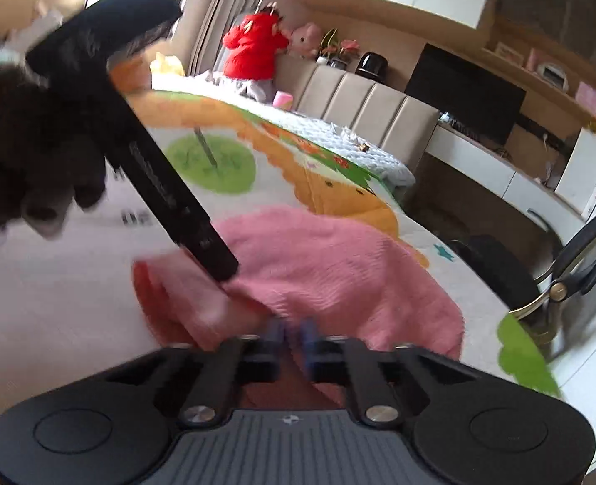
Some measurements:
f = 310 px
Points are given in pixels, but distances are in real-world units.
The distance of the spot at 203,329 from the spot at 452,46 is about 81.1 in.
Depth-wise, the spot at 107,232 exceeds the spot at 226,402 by 7.1 in.
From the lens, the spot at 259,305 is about 5.9 in away.
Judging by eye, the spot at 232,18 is 86.0 in from the camera.
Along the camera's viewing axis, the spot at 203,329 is 5.5 in out.
